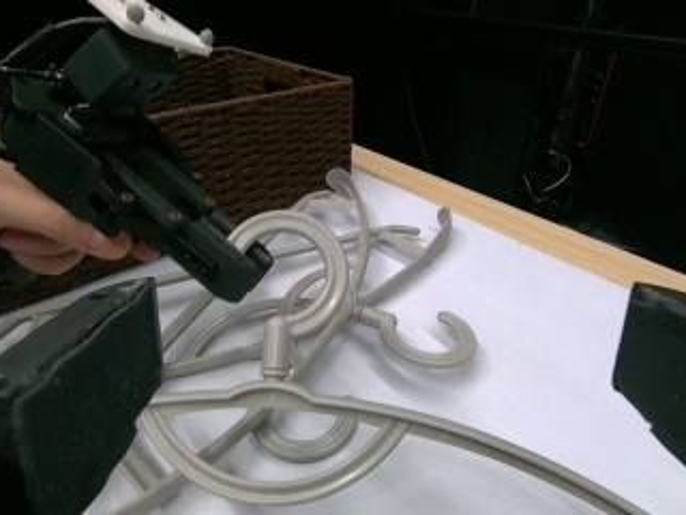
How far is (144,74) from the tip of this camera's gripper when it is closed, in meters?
0.177

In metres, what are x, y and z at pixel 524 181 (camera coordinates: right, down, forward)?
(0.578, -0.243, 1.489)

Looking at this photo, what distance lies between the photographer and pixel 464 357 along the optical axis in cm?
30.1

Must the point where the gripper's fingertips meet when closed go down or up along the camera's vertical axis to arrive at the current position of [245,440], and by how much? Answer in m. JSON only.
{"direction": "down", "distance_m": 0.099}

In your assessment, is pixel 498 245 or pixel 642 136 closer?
pixel 498 245

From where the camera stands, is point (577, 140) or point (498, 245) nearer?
point (498, 245)

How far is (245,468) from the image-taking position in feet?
0.829

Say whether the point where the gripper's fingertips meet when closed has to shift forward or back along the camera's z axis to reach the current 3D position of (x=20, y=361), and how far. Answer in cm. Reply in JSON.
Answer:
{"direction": "back", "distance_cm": 5.1}

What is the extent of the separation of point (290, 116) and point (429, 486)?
13.77 inches

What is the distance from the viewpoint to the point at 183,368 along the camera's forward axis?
30.3 cm

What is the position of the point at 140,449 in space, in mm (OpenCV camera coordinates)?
(-115, 109, 263)

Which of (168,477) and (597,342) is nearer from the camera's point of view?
(168,477)

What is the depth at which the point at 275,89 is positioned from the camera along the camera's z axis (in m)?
0.605

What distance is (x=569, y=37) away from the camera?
1005 mm

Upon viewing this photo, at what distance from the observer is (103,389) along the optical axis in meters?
0.072

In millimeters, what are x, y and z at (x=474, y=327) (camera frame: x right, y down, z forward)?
(98, 52, 346)

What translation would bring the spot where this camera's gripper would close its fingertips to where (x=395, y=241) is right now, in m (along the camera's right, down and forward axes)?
(0.040, -0.021, 0.317)

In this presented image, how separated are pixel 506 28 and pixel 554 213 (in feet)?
2.566

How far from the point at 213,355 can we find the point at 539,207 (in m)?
1.539

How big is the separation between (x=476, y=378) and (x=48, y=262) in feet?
0.893

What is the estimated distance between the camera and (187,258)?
0.226 metres

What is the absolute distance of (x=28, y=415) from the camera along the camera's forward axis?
0.056 metres

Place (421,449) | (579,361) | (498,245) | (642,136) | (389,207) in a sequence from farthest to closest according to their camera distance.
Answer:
1. (642,136)
2. (389,207)
3. (498,245)
4. (579,361)
5. (421,449)

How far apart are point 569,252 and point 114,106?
1.395 ft

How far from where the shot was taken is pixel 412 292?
38.1 cm

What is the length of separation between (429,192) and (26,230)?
435 mm

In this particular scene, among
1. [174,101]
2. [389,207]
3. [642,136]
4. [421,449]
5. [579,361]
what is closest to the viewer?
[421,449]
